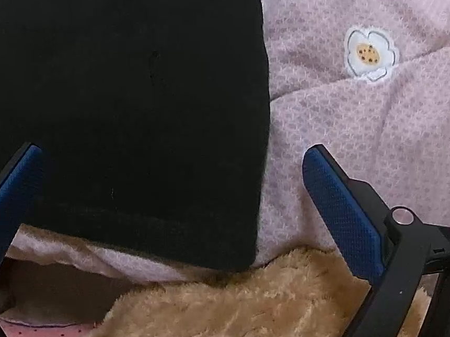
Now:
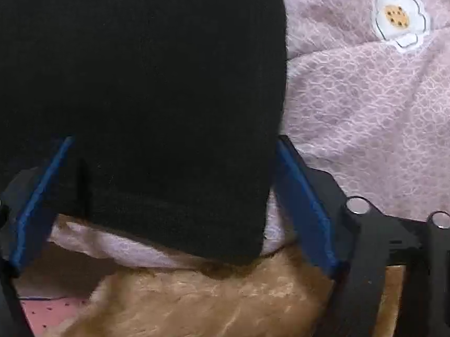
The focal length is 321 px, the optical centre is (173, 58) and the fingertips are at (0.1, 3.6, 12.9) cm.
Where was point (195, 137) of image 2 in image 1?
[195, 166]
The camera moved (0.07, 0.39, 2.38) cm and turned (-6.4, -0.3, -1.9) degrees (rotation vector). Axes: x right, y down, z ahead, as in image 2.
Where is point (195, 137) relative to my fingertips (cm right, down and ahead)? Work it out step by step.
Same point in image 1: (195, 166)
Lens distortion: small
Corrected for the turn = (195, 166) rotated by (6.4, 0.3, 1.9) degrees = (193, 128)
Parallax in y = 128 - 137 = -9 px, too small to triangulate
Depth ≈ 11.0 cm
Right of the camera = (x - centre x) * depth / focal length = (195 - 173) * 11.0 / 321 = 0.8 cm
Down from the camera = (y - centre y) * depth / focal length = (137 - 58) * 11.0 / 321 = 2.7 cm
From the fingertips = (right, down, depth) - fingertips = (0.8, 2.7, 11.0) - (0.1, 3.6, 12.9) = (0.7, -0.9, -1.9) cm
Would closing now pinch that exact spot? maybe
